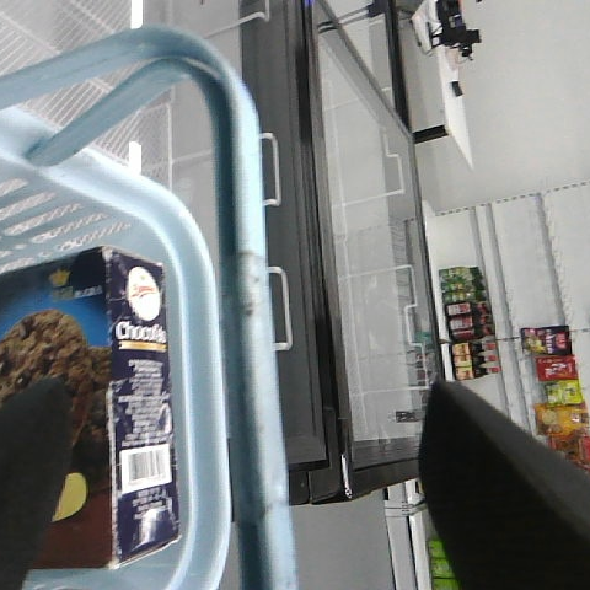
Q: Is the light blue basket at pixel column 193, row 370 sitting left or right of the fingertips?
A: left
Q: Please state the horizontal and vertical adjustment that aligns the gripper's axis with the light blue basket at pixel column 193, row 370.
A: left: 2.9 cm, then down: 9.0 cm
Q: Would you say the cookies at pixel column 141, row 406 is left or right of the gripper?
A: left
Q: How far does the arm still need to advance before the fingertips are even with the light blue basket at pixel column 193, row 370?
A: 16.7 cm
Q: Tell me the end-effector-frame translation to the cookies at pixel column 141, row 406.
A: left: 4.4 cm, then down: 6.9 cm, then forward: 10.6 cm
